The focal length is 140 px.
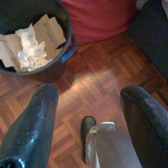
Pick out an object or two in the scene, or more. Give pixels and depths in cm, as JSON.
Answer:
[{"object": "black bin", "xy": [68, 24], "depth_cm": 45.6}, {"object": "crumpled white wrapper", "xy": [31, 52], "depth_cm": 53.5}]

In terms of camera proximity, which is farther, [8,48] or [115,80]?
[115,80]

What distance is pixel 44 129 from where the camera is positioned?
0.062 meters

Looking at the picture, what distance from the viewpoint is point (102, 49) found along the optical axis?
71.1 cm

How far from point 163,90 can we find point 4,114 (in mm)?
756

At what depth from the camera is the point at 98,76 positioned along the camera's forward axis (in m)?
0.681

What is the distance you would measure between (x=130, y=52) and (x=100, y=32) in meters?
0.185

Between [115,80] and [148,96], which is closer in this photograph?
[148,96]

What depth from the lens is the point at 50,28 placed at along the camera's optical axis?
53.4cm

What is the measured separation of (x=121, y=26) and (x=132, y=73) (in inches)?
9.42

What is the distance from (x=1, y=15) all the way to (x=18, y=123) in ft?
1.847

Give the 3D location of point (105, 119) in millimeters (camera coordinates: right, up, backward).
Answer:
(96, -160, -641)

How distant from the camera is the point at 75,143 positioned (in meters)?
0.611

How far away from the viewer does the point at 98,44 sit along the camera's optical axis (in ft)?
2.350

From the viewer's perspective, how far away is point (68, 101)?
65.0cm

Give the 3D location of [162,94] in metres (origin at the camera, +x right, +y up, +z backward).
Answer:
(0.373, -0.051, -0.678)

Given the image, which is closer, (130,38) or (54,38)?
(54,38)

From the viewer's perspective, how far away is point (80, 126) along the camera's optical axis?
0.629 meters
